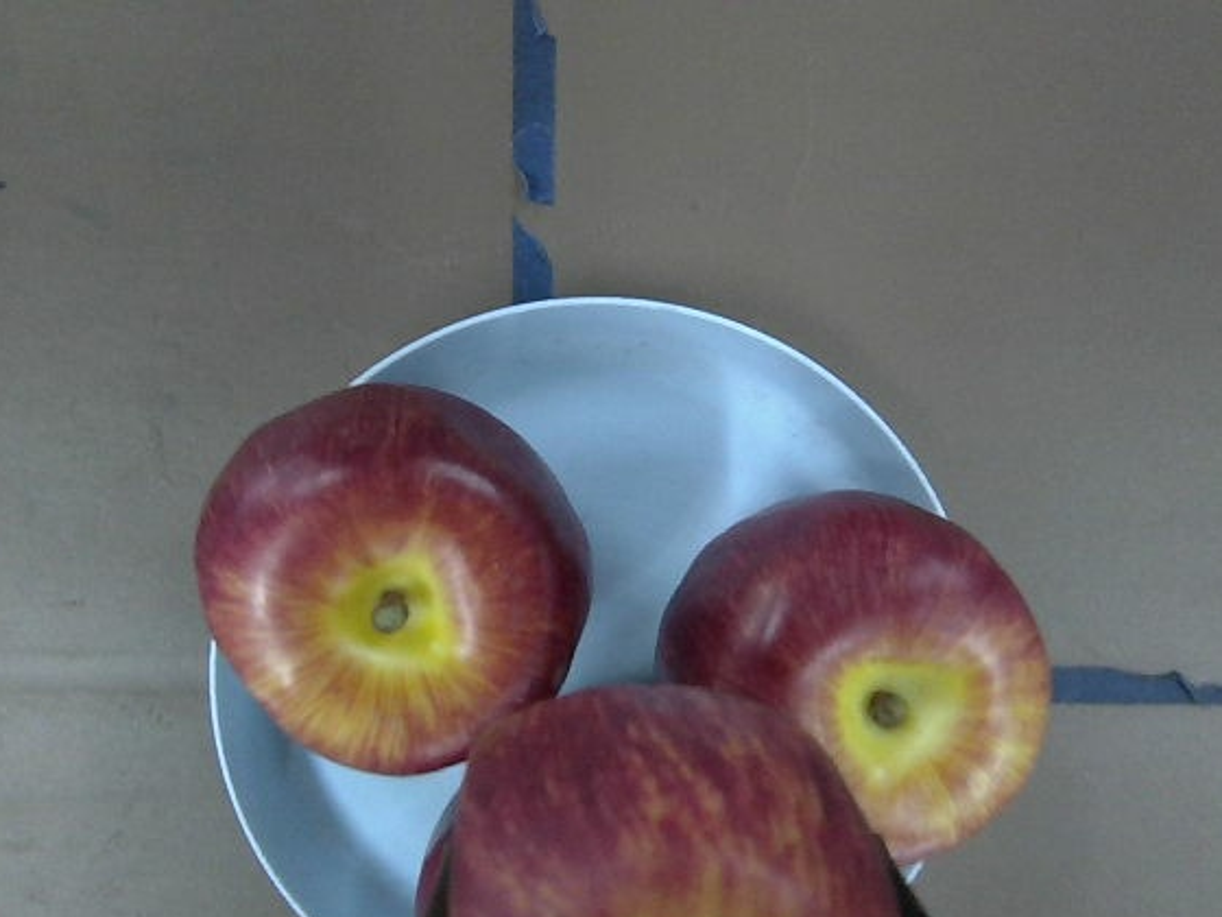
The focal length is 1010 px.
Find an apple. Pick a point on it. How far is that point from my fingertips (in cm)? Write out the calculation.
Where the fingertips would meet: pixel (661, 889), depth ≈ 16.0 cm
Apple: pixel (396, 584), depth ≈ 18.5 cm
Ahead = object depth - fingertip depth = 18.5 - 16.0 = 2.5 cm
Right of the fingertips ≈ -4.7 cm
Down from the fingertips ≈ -4.7 cm
Straight-line distance = sqrt(ahead^2 + right^2 + down^2) = sqrt(2.5^2 + (-4.7)^2 + (-4.7)^2) = 7.1 cm
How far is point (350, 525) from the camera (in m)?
0.182
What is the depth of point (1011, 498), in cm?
26.0
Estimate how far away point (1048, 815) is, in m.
0.272
